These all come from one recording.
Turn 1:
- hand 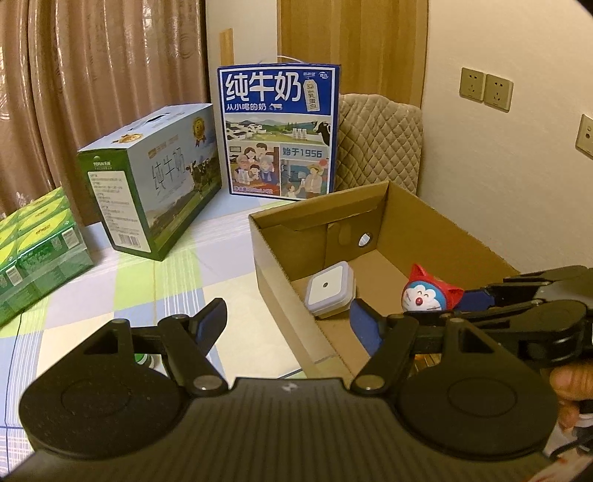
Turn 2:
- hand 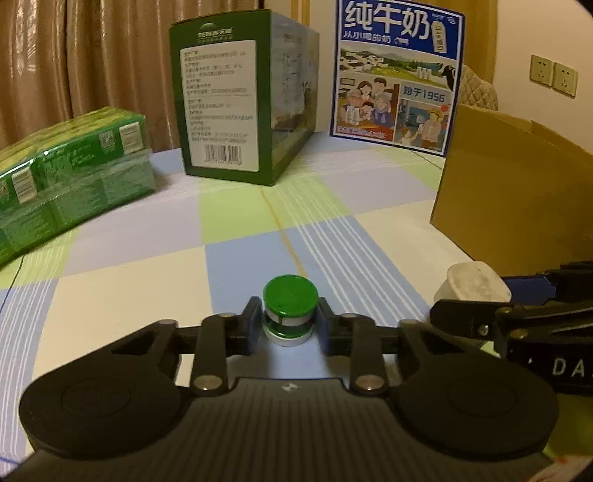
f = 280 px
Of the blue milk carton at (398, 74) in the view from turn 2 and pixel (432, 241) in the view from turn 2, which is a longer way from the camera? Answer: Of the blue milk carton at (398, 74) in the view from turn 2 and pixel (432, 241) in the view from turn 2, the one farther from the camera is the blue milk carton at (398, 74) in the view from turn 2.
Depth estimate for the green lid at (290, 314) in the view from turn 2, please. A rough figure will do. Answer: Judging by eye, the green lid at (290, 314) in the view from turn 2 is 5 inches from the camera.
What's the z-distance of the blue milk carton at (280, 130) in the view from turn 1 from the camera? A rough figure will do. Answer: The camera sees the blue milk carton at (280, 130) in the view from turn 1 at a depth of 20 inches.
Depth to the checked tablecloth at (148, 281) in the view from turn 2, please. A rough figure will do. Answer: Seen from the camera, the checked tablecloth at (148, 281) in the view from turn 2 lies at a depth of 8 inches.
